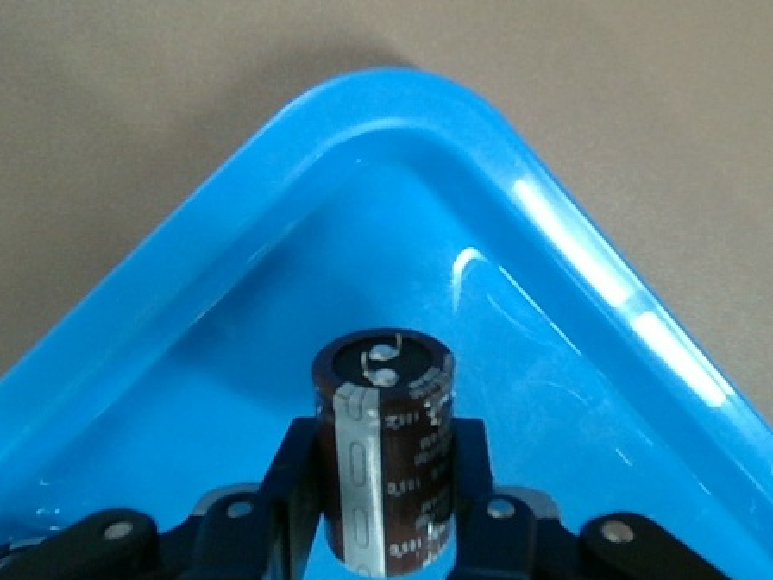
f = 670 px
**Depth to the capacitor, please. Round it. Reply in plain English.**
The capacitor sits 0.13 meters from the camera.

**What's the capacitor's width? Round it. Reply in plain English.**
The span of the capacitor from edge to edge is 0.03 meters.

**How long is the capacitor, as best you can tell? Round it. Reply in plain English.**
The actual length of the capacitor is close to 0.05 meters.

